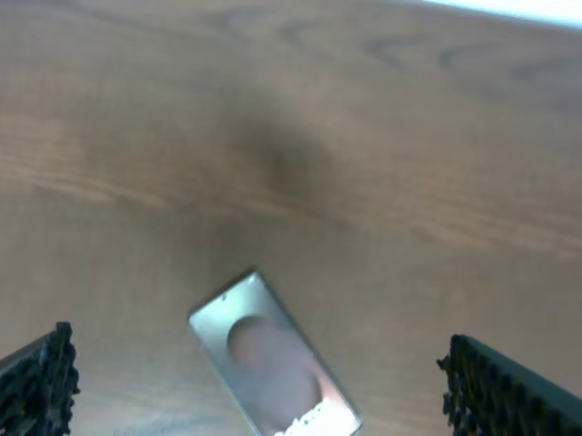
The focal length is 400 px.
Measured against the claw, the phone located at (290, 400) lies right.
To line up on the phone located at (290, 400), the camera view shows the gripper should go down.
